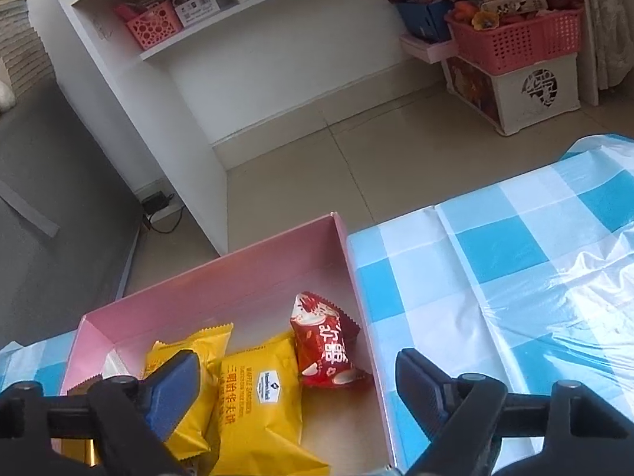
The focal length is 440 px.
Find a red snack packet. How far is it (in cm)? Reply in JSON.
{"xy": [325, 332], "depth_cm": 25.7}
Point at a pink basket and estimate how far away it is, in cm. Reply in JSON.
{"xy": [512, 46], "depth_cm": 74.7}
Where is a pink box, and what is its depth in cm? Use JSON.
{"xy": [249, 289], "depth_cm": 36.2}
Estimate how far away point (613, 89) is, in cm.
83.5
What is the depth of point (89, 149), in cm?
102.1
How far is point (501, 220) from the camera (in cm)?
31.5
